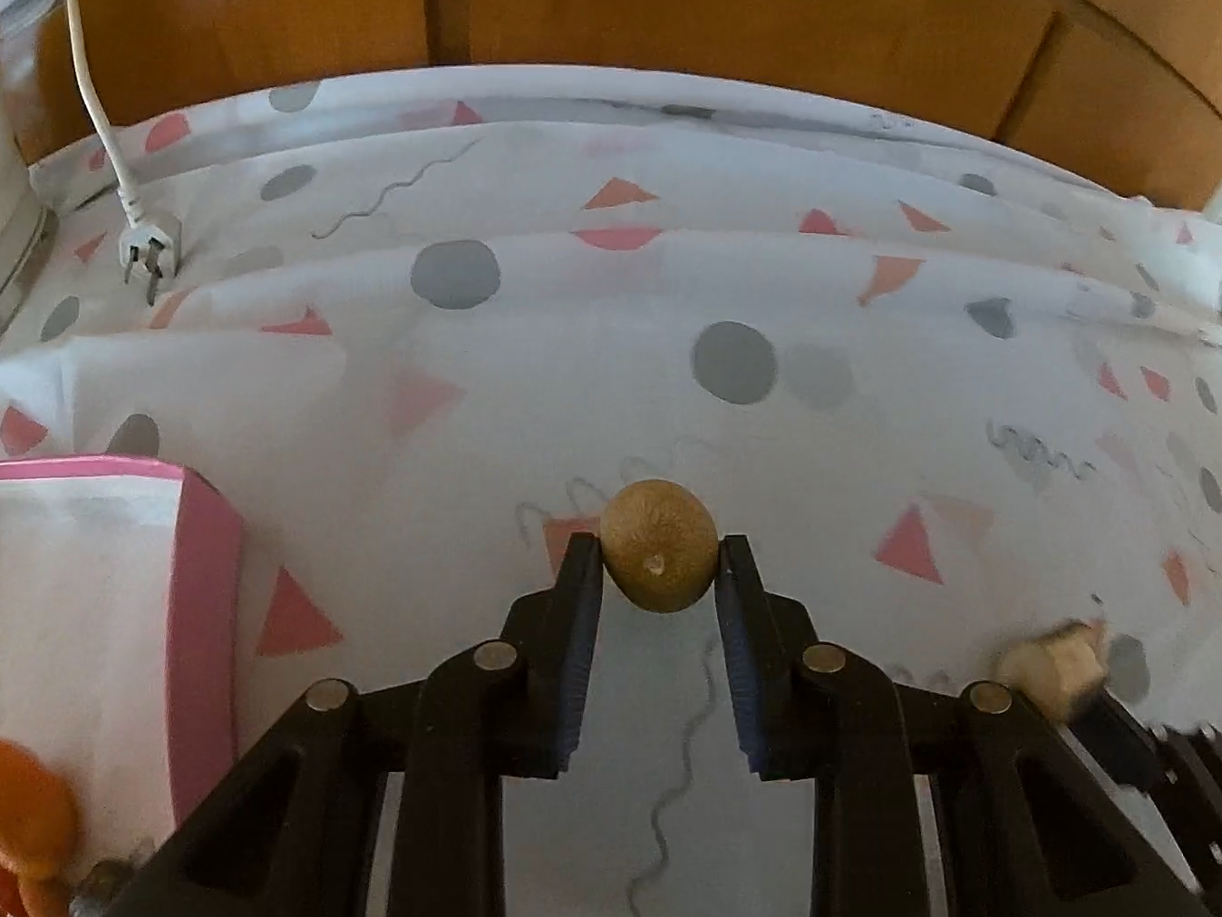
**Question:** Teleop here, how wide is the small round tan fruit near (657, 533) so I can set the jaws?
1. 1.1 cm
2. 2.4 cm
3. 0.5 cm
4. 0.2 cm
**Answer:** 2

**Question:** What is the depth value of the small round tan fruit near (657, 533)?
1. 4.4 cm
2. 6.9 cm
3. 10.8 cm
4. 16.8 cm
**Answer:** 3

